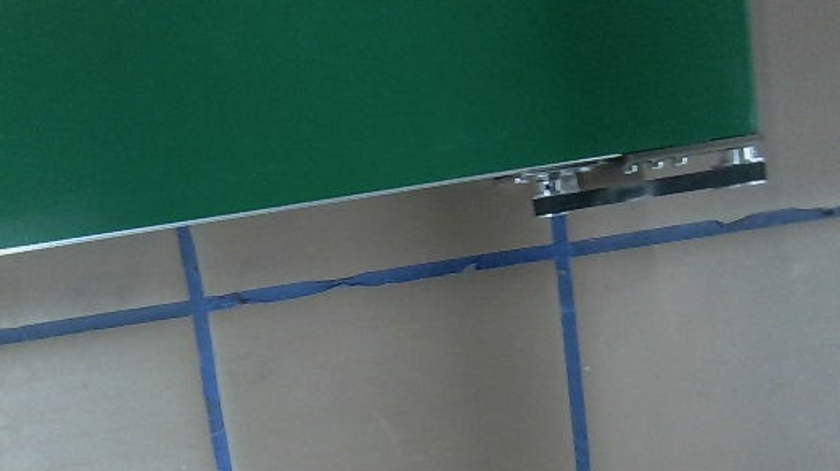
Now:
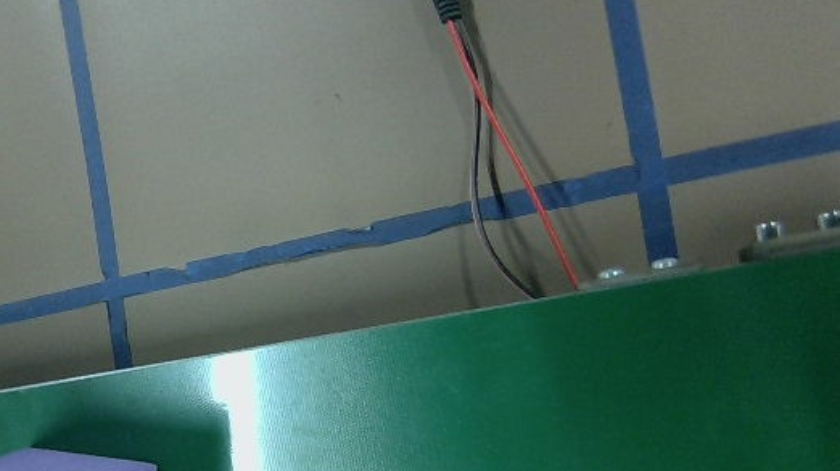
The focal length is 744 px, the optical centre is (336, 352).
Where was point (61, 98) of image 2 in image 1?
out of view
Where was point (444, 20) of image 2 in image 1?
out of view
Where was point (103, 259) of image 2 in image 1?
out of view
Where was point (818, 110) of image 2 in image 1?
out of view
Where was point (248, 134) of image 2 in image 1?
out of view
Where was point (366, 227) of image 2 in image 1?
out of view
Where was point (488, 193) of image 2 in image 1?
out of view
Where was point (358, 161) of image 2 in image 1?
out of view
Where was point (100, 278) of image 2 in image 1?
out of view
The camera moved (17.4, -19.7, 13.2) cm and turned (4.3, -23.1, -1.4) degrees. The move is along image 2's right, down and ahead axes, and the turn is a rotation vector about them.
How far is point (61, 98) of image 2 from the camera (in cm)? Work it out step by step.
Same point in image 1: out of view, so can't triangulate
Depth ≈ 36.2 cm
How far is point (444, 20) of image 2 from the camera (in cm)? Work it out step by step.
Same point in image 1: out of view, so can't triangulate
Depth ≈ 29.1 cm
